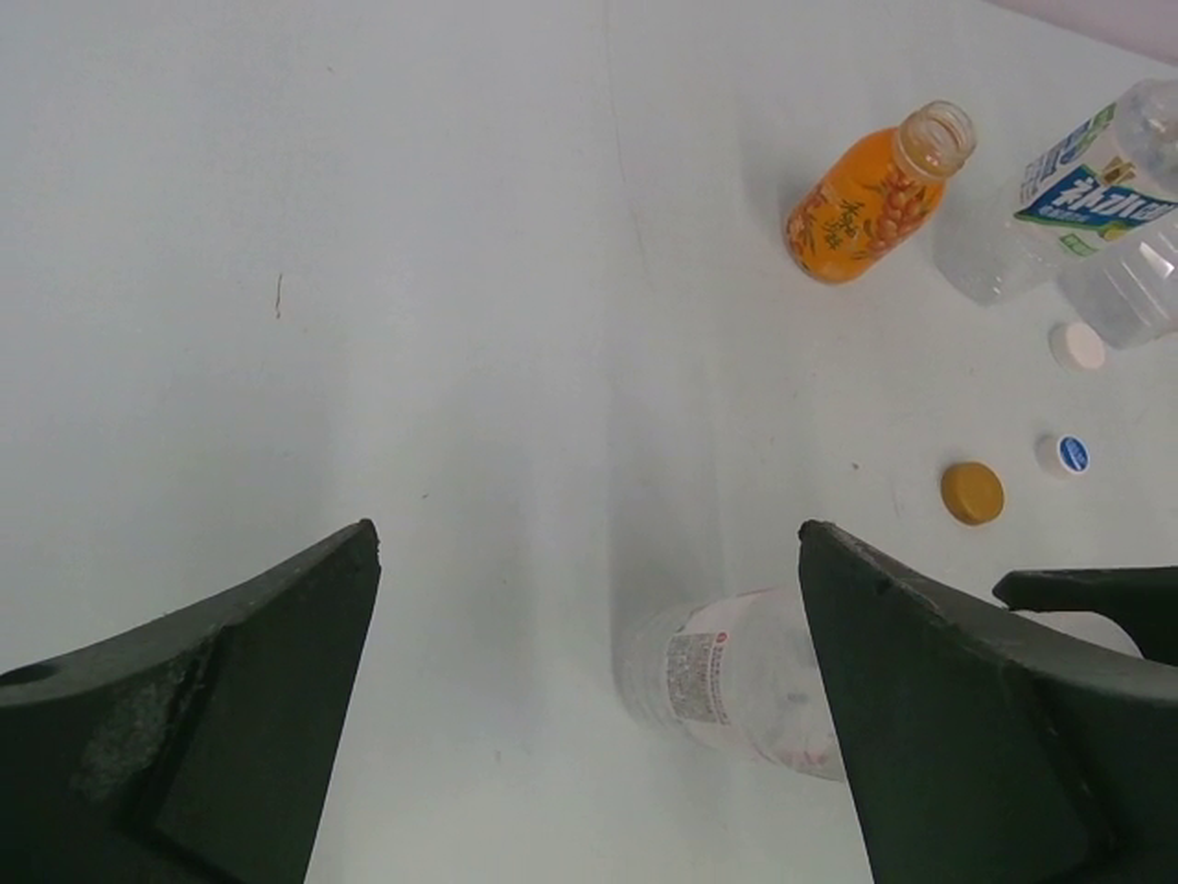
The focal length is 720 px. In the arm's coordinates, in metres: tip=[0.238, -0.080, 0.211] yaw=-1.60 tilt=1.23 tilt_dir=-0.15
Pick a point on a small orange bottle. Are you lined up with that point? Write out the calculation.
Small orange bottle: at (880, 192)
Where the gripper would land if lowered vertically: (453, 622)
Error right in the image ≈ 0.217 m
Error up in the image ≈ 0.236 m
Image right, in the arm's axes = (cos(yaw), sin(yaw)) = (cos(-1.60), sin(-1.60)) = (-0.029, -1.000)
Image up, in the arm's axes = (-sin(yaw), cos(yaw)) = (1.000, -0.029)
Move = error right * image right + error up * image up = 0.217 * (-0.029, -1.000) + 0.236 * (1.000, -0.029) = (0.230, -0.224) m
Target = tip + move = (0.238, -0.080) + (0.230, -0.224) = (0.468, -0.304) m
Length of the move = sqrt(0.230^2 + (-0.224)^2) = 0.321 m
Lined up (within 0.02 m)? 0.321 >= 0.02, so no
